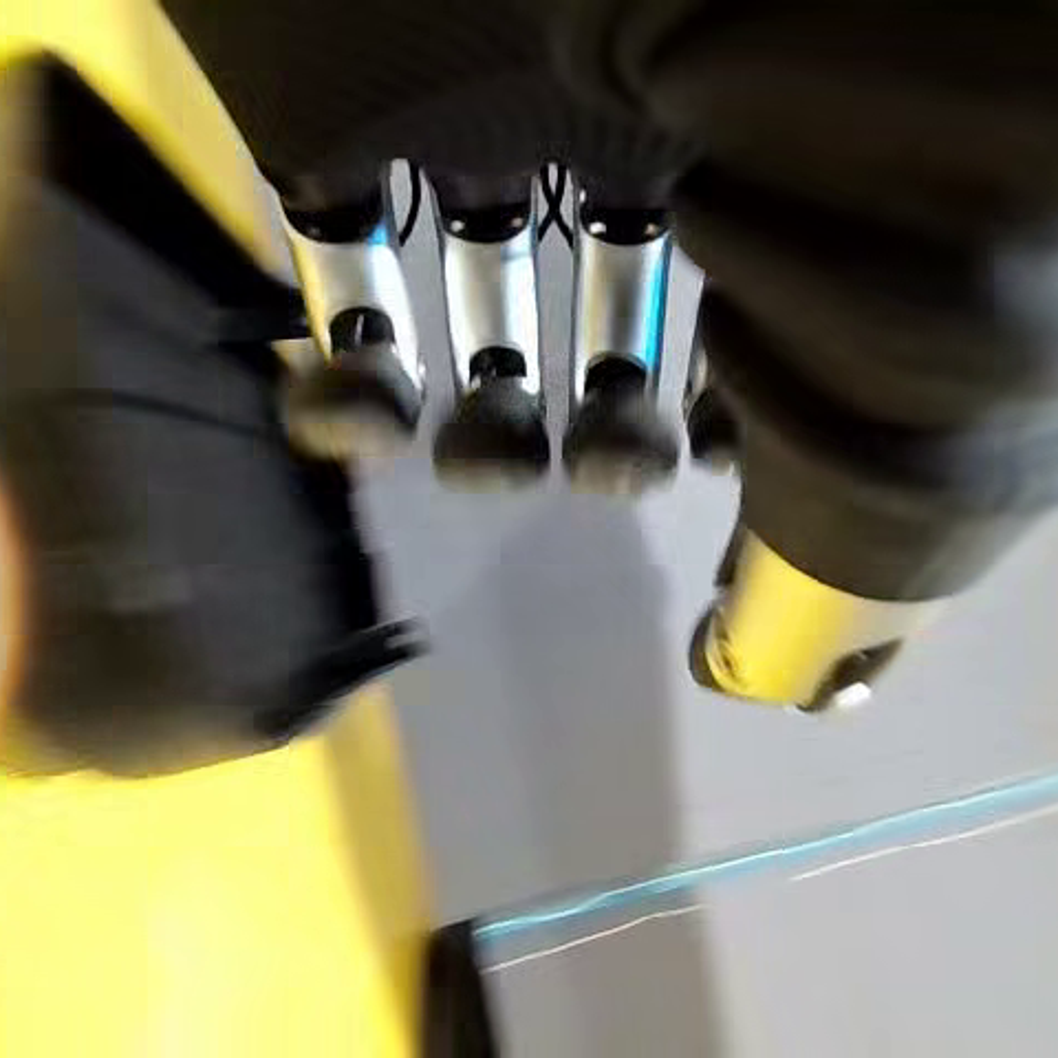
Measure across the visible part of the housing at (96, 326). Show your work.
True span ≈ 14.0 cm
Opposite edges: (19, 60), (222, 759)
Span in pixels = √((222 - 19)² + (759 - 60)²) = 728 px
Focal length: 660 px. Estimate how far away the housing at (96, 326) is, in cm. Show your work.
Distance = focal length · true span / span in pixels = 660 · 14.0 / 728 = 12.7 cm
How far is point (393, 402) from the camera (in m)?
0.112
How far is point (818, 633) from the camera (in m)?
0.077
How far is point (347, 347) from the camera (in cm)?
11.2
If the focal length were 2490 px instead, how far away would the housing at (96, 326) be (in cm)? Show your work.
Distance = focal length · true span / span in pixels = 2490 · 14.0 / 728 = 47.9 cm
